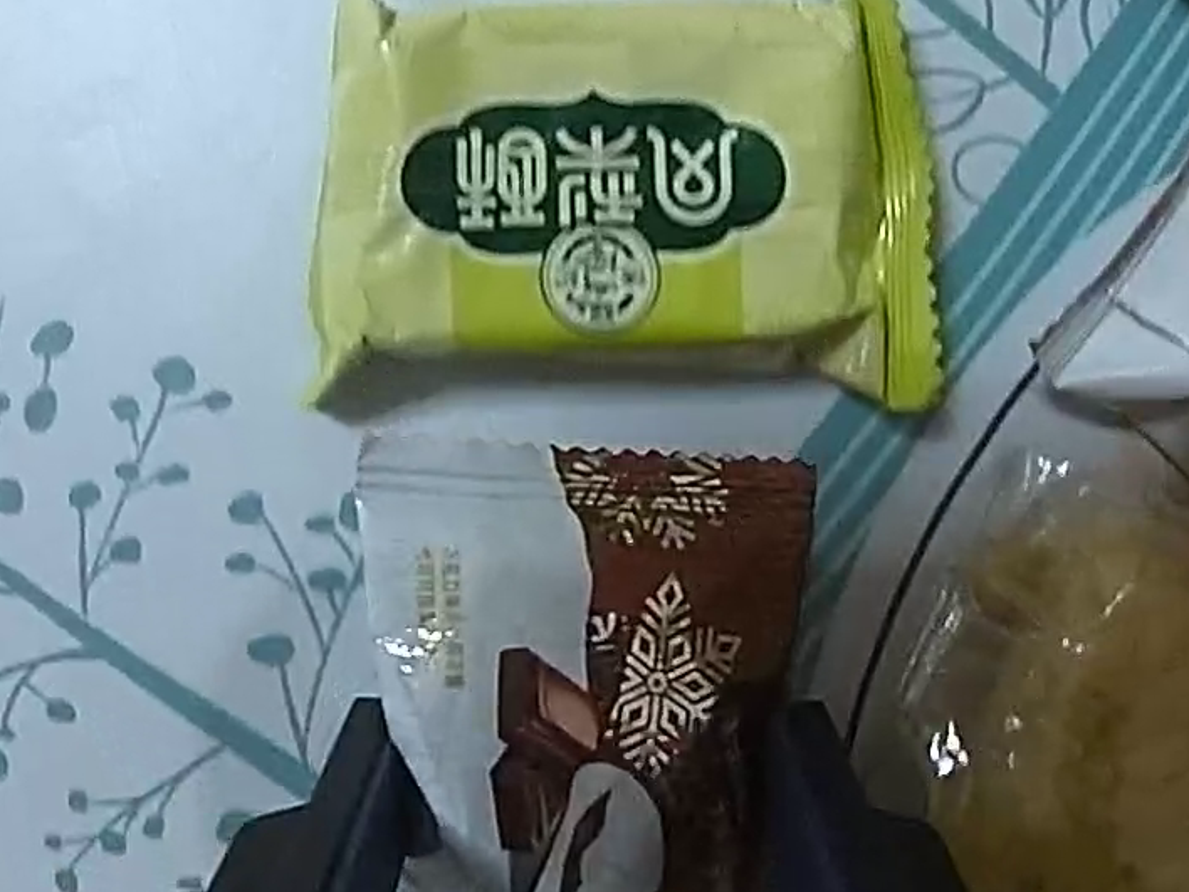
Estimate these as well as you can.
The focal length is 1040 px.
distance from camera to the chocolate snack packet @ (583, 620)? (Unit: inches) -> Approximately 4.0 in.
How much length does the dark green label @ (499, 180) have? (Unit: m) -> Maybe 0.041 m.
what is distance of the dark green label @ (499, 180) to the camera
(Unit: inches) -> Roughly 4.1 in from the viewpoint.
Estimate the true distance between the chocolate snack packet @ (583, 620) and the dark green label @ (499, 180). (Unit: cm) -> I get 4.6 cm.
